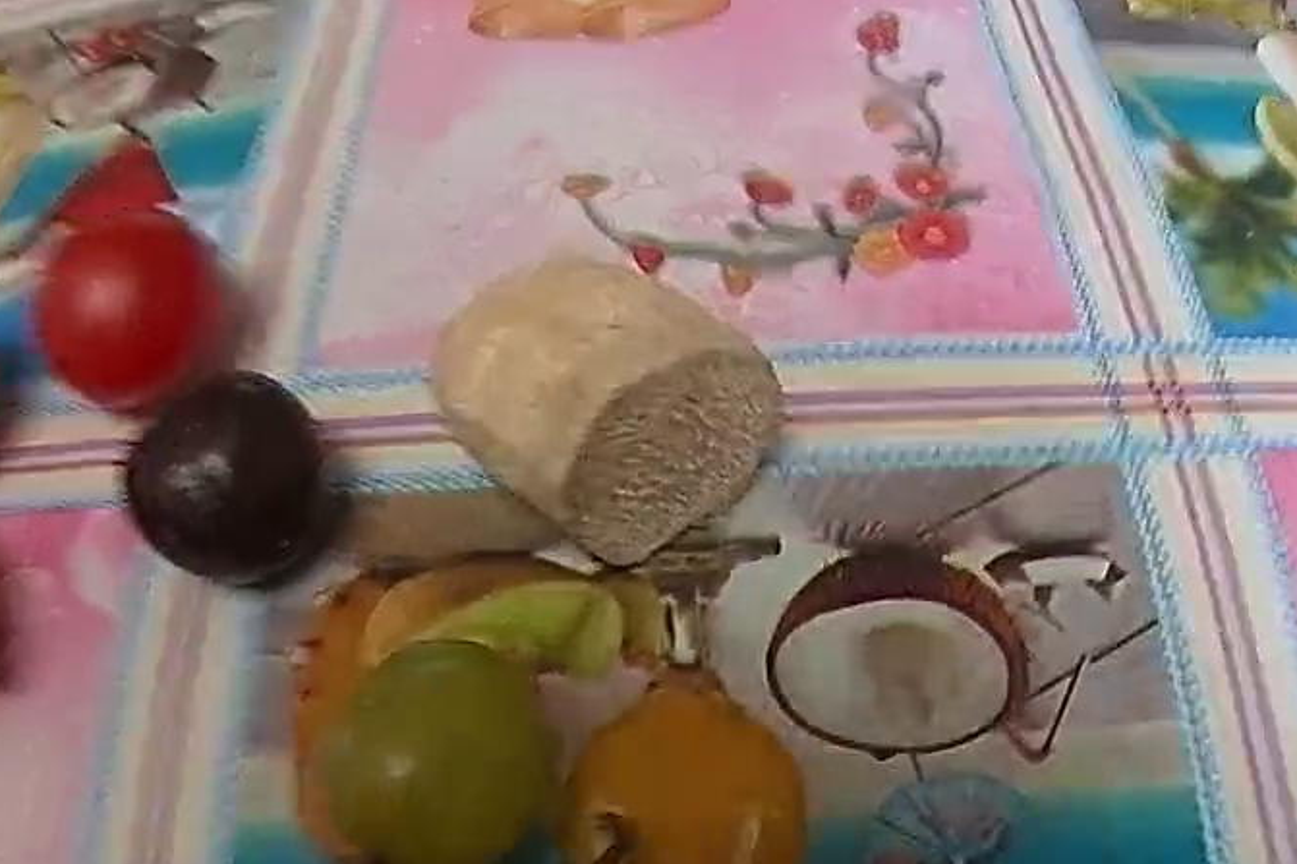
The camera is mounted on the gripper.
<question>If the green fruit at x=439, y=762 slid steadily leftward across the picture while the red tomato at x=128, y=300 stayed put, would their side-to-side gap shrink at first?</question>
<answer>Yes</answer>
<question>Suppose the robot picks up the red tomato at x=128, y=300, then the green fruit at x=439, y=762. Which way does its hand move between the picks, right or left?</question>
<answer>Right</answer>
